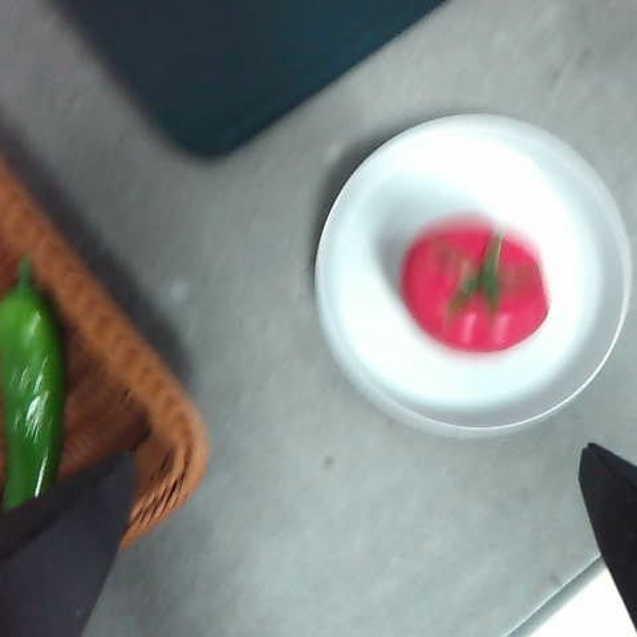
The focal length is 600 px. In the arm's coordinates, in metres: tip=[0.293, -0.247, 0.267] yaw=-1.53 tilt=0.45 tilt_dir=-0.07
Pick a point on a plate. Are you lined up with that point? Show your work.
Plate: at (364, 333)
Going straight down, the gripper lands at: (340, 404)
Error right in the image ≈ 0.015 m
Error up in the image ≈ 0.042 m
Image right, in the arm's axes = (cos(yaw), sin(yaw)) = (cos(-1.53), sin(-1.53)) = (0.041, -0.999)
Image up, in the arm's axes = (-sin(yaw), cos(yaw)) = (0.999, 0.041)
Move = error right × image right + error up × image up = 0.015 × (0.041, -0.999) + 0.042 × (0.999, 0.041) = (0.043, -0.013) m
Goal = tip + move = (0.293, -0.247) + (0.043, -0.013) = (0.336, -0.260) m
Distance to move = √(0.043² + (-0.013)²) = 0.045 m
Lined up (within 0.02 m)? 0.045 ≥ 0.02, so no
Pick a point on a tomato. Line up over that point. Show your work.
Tomato: at (473, 284)
Going straight down, the gripper lands at: (340, 404)
Error right in the image ≈ 0.069 m
Error up in the image ≈ 0.065 m
Image right, in the arm's axes = (cos(yaw), sin(yaw)) = (cos(-1.53), sin(-1.53)) = (0.041, -0.999)
Image up, in the arm's axes = (-sin(yaw), cos(yaw)) = (0.999, 0.041)
Move = error right × image right + error up × image up = 0.069 × (0.041, -0.999) + 0.065 × (0.999, 0.041) = (0.068, -0.066) m
Goal = tip + move = (0.293, -0.247) + (0.068, -0.066) = (0.361, -0.313) m
Distance to move = √(0.068² + (-0.066)²) = 0.095 m
Lined up to begin with (within 0.02 m)? 0.095 ≥ 0.02, so no
